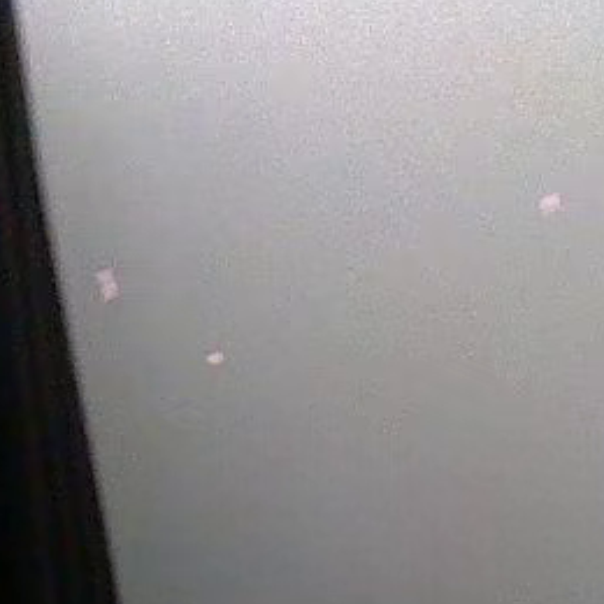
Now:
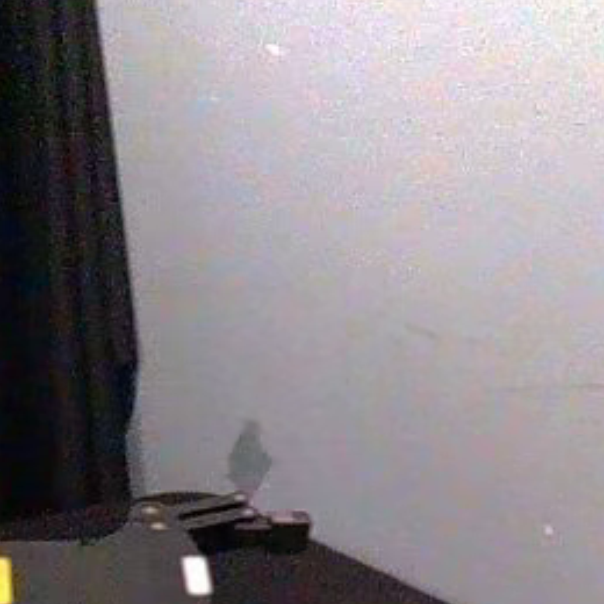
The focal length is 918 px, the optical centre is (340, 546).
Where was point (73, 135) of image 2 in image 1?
[49, 421]
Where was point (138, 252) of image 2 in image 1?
[112, 515]
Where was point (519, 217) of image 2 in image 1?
[430, 513]
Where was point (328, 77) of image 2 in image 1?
[262, 386]
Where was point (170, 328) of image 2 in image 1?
[145, 584]
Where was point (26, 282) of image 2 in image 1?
[13, 550]
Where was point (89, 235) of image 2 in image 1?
[67, 505]
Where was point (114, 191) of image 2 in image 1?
[89, 464]
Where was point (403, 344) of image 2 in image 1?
out of view
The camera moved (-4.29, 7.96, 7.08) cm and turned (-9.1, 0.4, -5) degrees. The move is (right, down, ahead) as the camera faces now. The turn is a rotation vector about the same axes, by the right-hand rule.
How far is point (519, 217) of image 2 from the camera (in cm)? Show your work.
In image 1: (430, 513)
Lens distortion: small
Corrected for the turn = (430, 513) rotated by (9.1, -0.4, 5) degrees = (434, 373)
Disparity in y = 373 − 217 = 156 px
Pixels from centre = 373 − 546 = -173 px
Depth = (focal length × move down − pixels from centre × move ahead) / disparity = (918 × 7.96 − (-173) × 7.08) / 156 = (7307.28 − (-1224.84)) / 156 = 8532.12 / 156 = 54.7 cm
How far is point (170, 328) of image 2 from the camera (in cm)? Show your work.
In image 1: (145, 584)
Lens distortion: small
Corrected for the turn = (145, 584) rotated by (9.1, -0.4, 5) degrees = (141, 420)
Disparity in y = 420 − 328 = 92 px
Pixels from centre = 420 − 546 = -126 px
Depth = (focal length × move down − pixels from centre × move ahead) / disparity = (918 × 7.96 − (-126) × 7.08) / 92 = (7307.28 − (-892.08)) / 92 = 8199.36 / 92 = 89.1 cm
